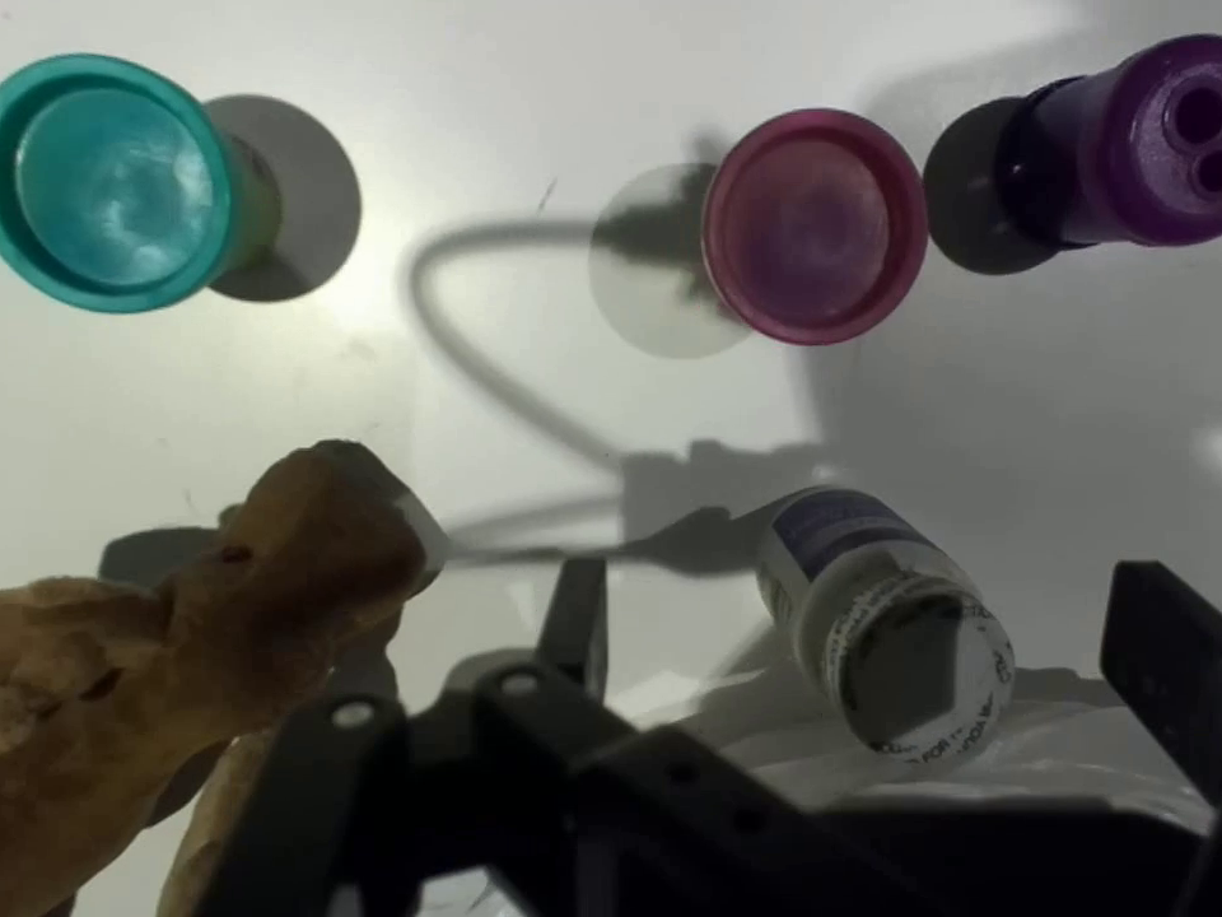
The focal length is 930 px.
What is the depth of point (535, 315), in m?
0.258
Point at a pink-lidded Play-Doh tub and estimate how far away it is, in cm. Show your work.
Position in the image: (812, 227)
Opposite edges: (814, 108), (814, 345)
Span in pixels = 345 - 108 = 237 px
True span ≈ 5.1 cm
Depth = focal length × true span / span in pixels = 930 × 5.1 / 237 = 20.0 cm
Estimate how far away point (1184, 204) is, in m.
0.211
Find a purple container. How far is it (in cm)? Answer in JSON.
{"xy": [1144, 145], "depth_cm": 20.7}
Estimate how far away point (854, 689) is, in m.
0.200
